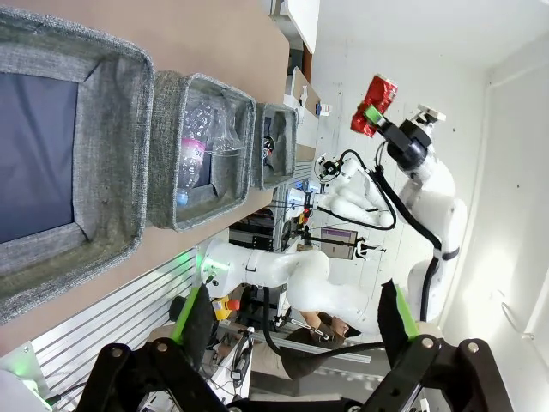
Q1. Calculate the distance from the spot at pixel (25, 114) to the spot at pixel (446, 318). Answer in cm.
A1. I'd say 409.2 cm.

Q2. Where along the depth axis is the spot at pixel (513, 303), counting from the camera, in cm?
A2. Around 191.7 cm.

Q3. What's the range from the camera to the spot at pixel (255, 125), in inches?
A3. It's 27.8 in away.

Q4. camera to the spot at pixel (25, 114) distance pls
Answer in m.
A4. 0.219 m, roughly.

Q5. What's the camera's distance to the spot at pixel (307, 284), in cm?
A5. Looks like 84.8 cm.

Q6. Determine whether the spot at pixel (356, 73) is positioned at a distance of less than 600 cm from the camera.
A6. Yes

